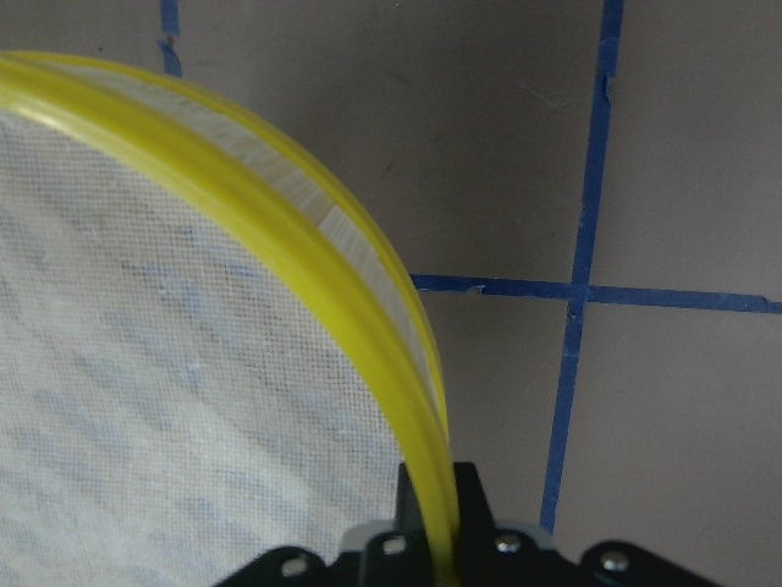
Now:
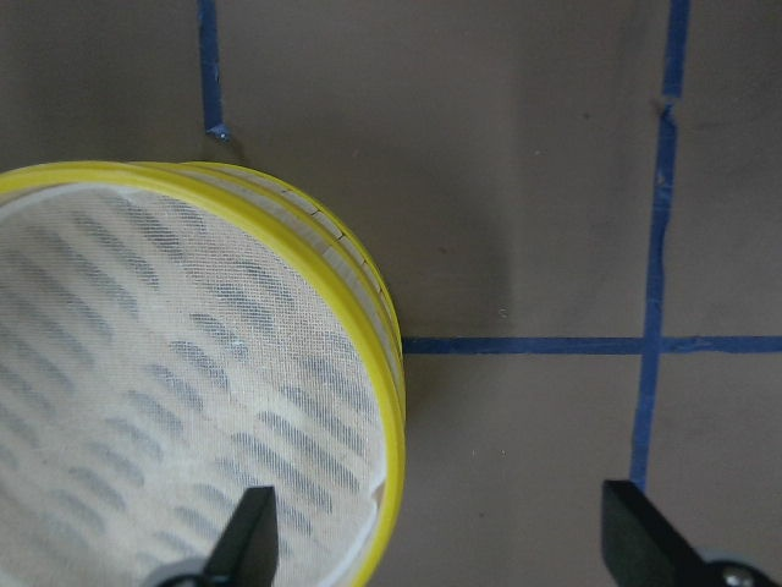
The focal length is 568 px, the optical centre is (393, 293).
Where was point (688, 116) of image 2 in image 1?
[189, 53]
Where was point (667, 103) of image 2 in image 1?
[169, 40]
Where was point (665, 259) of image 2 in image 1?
hidden
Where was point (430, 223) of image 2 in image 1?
out of view
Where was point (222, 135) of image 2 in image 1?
out of view
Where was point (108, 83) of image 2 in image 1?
out of view
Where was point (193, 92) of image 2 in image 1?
out of view
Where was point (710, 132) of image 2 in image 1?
[211, 69]
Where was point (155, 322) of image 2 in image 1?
out of view
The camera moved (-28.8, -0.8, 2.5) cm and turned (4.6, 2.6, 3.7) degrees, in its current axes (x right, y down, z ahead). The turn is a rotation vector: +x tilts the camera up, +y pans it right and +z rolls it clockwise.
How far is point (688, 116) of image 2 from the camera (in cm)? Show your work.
Match in image 1: (189, 53)
Lens distortion: small
Corrected for the turn = (189, 53) rotated by (-4.6, -2.6, -3.7) degrees = (152, 115)
Disparity in x = 152 - 688 = -536 px
Pixels from centre = 152 - 393 = -241 px
Depth = (focal length · move right - pixels from centre · move ahead) / disparity = (568 · (-28.8) - (-241) · 2.5) / (-536) = (-16358.4 - (-602.5)) / (-536) = -15755.9 / (-536) = 29.4 cm
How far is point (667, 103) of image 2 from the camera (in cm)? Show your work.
Match in image 1: (169, 40)
Lens distortion: small
Corrected for the turn = (169, 40) rotated by (-4.6, -2.6, -3.7) degrees = (132, 104)
Disparity in x = 132 - 667 = -535 px
Pixels from centre = 132 - 393 = -261 px
Depth = (focal length · move right - pixels from centre · move ahead) / disparity = (568 · (-28.8) - (-261) · 2.5) / (-535) = (-16358.4 - (-652.5)) / (-535) = -15705.9 / (-535) = 29.4 cm
